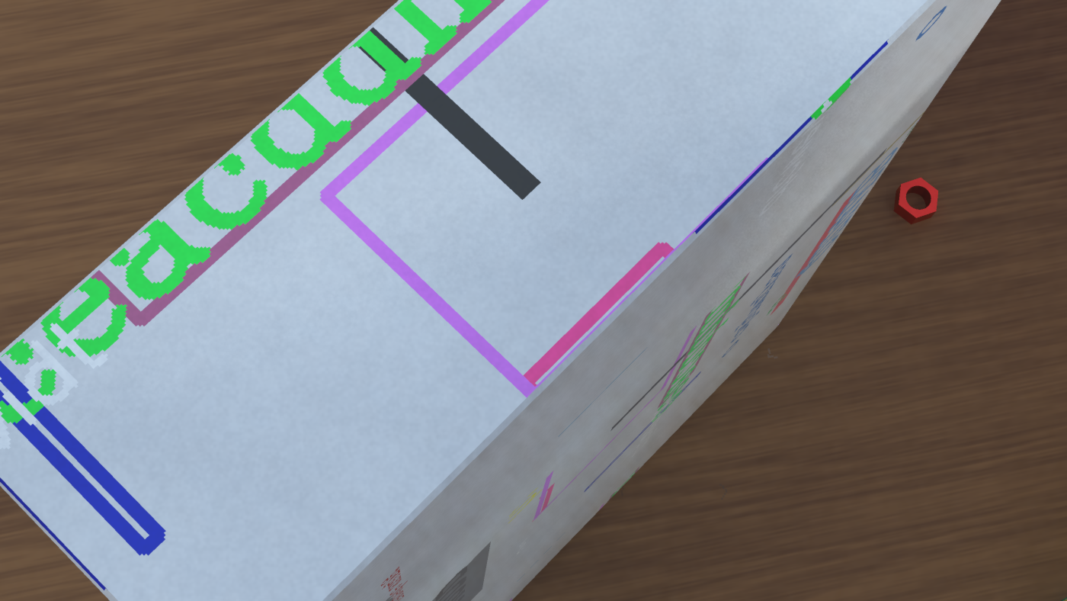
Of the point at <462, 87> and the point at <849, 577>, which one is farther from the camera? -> The point at <849, 577>
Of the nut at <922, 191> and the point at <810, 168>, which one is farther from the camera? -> The nut at <922, 191>
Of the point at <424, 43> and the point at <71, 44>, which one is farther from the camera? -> The point at <71, 44>
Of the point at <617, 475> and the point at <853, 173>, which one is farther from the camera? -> The point at <617, 475>
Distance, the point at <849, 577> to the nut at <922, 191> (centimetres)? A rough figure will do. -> About 13 centimeters
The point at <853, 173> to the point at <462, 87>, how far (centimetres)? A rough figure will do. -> About 14 centimeters
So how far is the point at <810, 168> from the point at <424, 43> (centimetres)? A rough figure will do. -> About 8 centimeters
